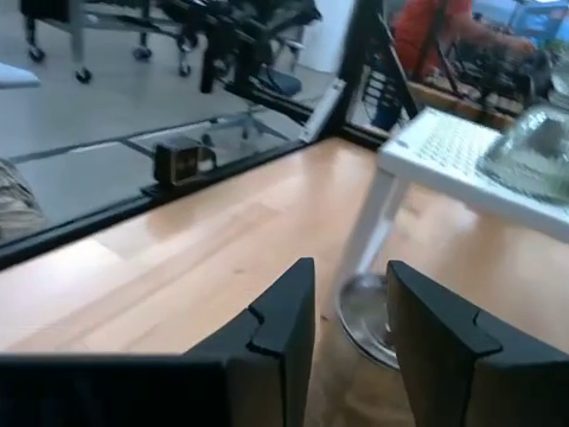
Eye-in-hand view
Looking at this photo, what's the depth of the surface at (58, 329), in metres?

In camera coordinates, the surface at (58, 329) has a depth of 0.264 metres.

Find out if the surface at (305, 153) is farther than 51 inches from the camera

no

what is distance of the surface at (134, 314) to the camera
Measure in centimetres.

In this image, the depth of the surface at (134, 314) is roughly 28.6 centimetres.

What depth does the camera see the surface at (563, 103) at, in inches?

The surface at (563, 103) is at a depth of 9.2 inches.

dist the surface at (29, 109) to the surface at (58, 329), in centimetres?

The Euclidean distance from the surface at (29, 109) to the surface at (58, 329) measures 290.3 centimetres.

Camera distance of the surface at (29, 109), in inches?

From the viewpoint of this photo, the surface at (29, 109) is 103.5 inches away.

